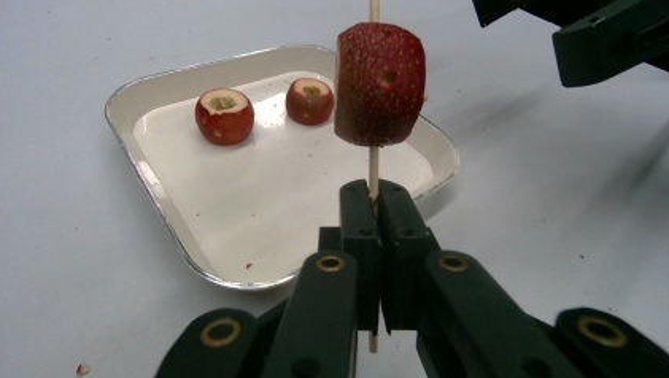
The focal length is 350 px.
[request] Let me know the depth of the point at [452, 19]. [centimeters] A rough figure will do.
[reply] 37 centimeters.
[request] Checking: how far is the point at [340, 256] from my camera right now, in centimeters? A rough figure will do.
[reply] Roughly 7 centimeters.
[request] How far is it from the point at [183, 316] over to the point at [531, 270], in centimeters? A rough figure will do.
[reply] Around 16 centimeters.
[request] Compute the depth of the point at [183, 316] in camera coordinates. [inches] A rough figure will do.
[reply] The depth is 5 inches.
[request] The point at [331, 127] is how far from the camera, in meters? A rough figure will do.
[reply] Approximately 0.21 meters.
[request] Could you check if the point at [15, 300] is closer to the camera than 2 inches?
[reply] No.
